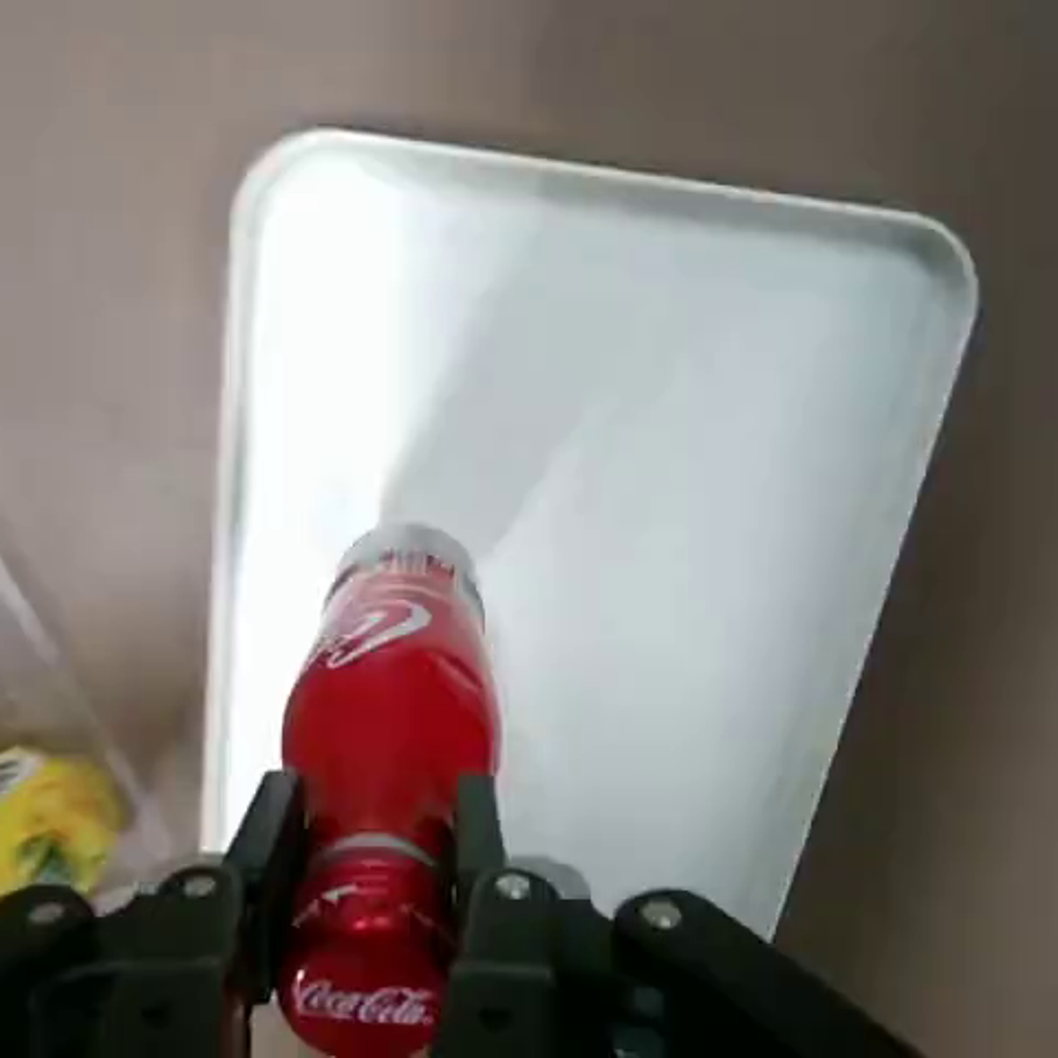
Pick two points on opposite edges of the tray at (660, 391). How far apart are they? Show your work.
Actual size ≈ 27.2 cm
Edges: (222, 476), (888, 581)
Apparent size = sqrt((888 - 222)^2 + (581 - 476)^2) = 674 px
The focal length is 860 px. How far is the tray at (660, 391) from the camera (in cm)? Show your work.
Distance = focal length * actual size / apparent size = 860 * 27.2 / 674 = 34.7 cm
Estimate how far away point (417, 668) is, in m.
0.174
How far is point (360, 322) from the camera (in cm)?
31.4
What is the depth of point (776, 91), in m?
0.291
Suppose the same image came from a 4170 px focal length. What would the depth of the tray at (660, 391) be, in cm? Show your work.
Distance = focal length * actual size / apparent size = 4170 * 27.2 / 674 = 168.3 cm
